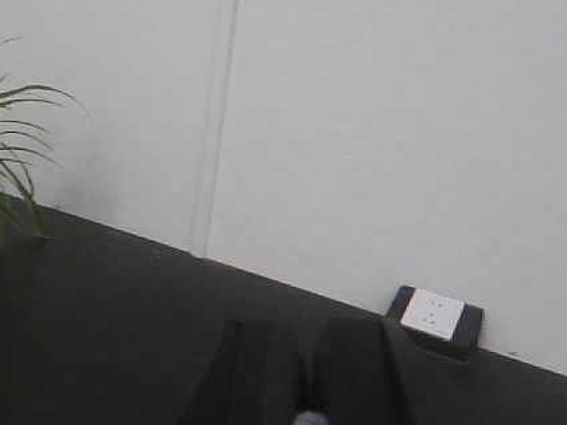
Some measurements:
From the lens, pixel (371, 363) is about 102 mm away.
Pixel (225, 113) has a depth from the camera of 1266 mm.
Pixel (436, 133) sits 1082 mm from the camera.
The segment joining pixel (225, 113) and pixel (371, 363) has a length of 1191 mm.
